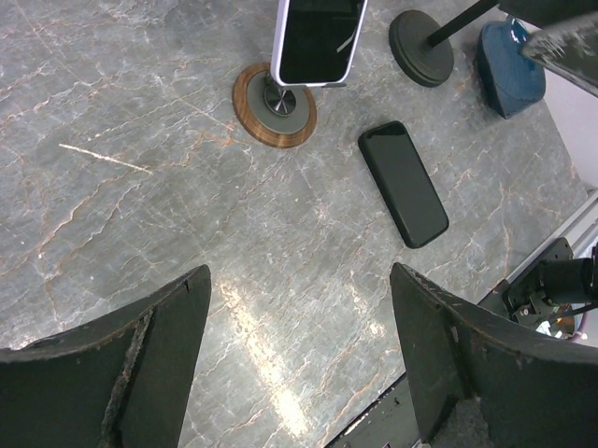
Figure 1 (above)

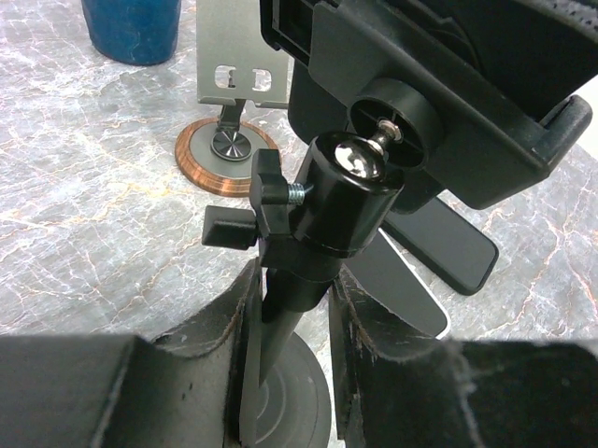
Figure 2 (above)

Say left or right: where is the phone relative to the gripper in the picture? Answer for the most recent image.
Right
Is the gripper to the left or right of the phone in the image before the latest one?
Left
